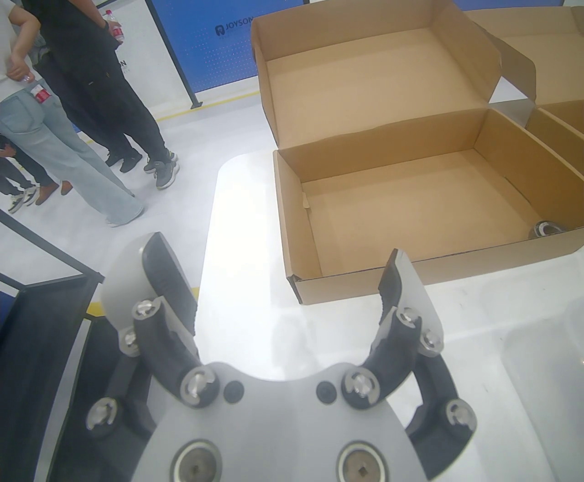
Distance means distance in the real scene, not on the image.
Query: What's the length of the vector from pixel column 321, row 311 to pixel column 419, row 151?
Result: around 29 centimeters
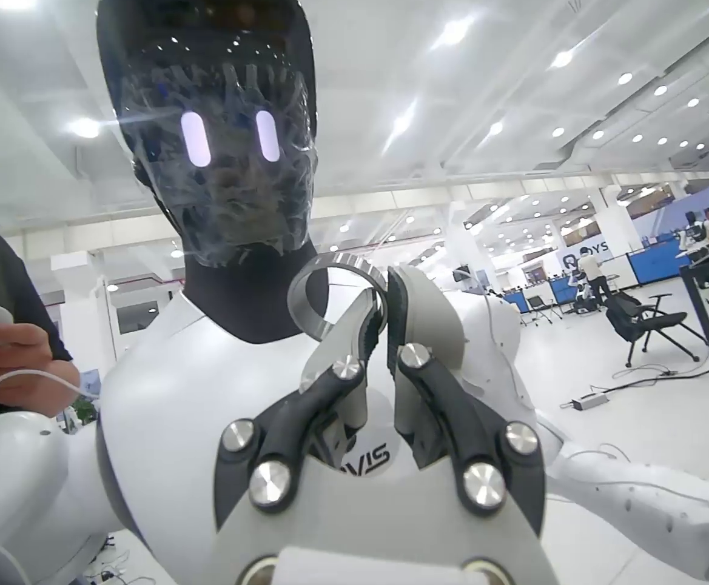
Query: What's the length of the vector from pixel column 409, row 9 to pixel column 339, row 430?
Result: around 412 centimeters
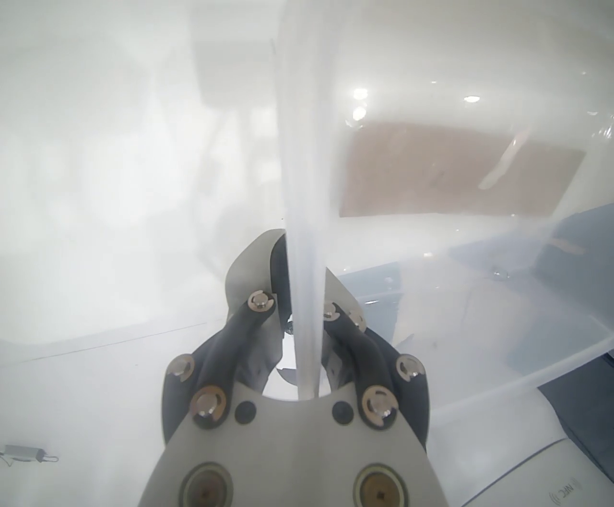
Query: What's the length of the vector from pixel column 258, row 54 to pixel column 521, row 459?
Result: around 42 centimeters
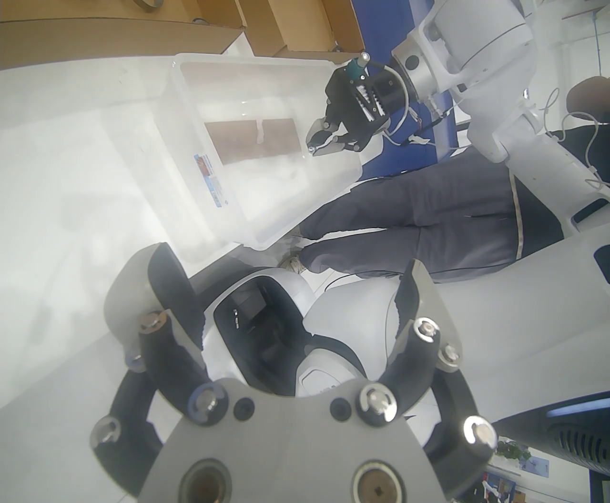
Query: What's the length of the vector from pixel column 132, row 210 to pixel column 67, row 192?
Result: around 6 centimeters
